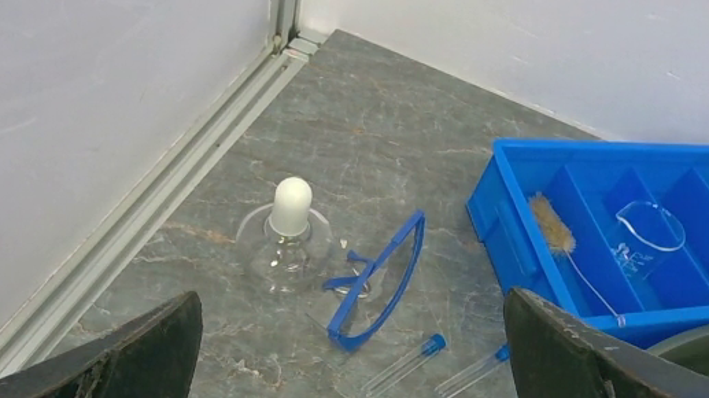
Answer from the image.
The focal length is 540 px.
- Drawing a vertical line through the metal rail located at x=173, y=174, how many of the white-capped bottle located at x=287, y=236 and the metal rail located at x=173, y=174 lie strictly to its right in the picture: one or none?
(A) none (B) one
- B
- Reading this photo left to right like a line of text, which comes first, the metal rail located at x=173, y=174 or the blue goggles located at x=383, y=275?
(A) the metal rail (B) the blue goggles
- A
